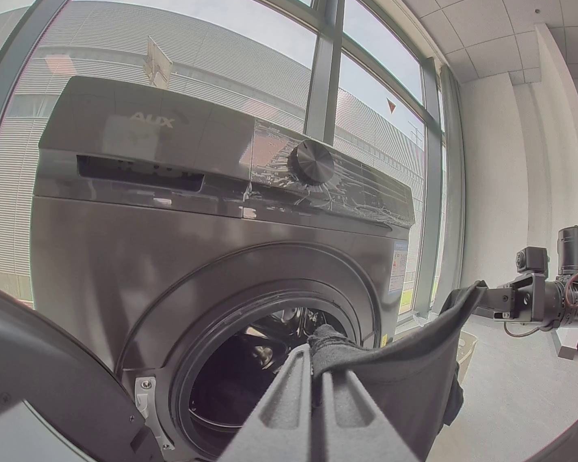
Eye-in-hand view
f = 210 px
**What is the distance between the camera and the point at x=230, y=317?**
About 9.0 inches.

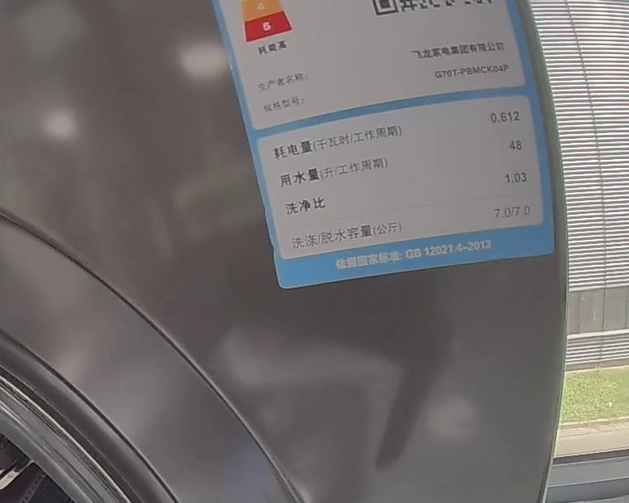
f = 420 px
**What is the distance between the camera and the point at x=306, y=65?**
About 3.8 inches.

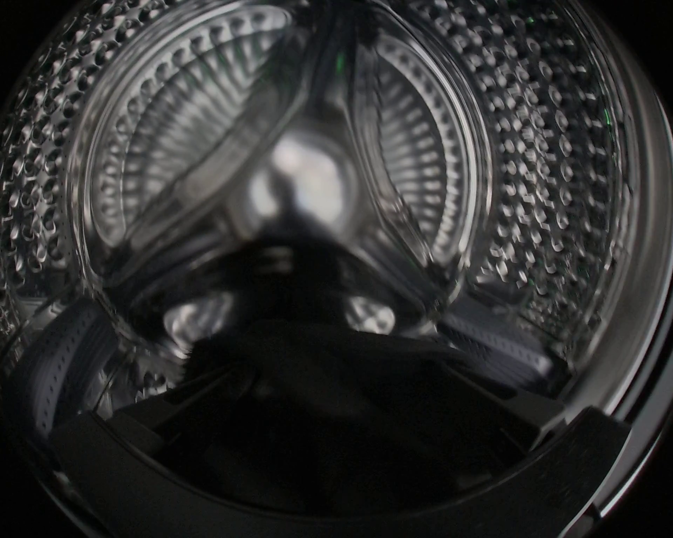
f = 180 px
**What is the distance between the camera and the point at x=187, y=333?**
About 6.1 inches.

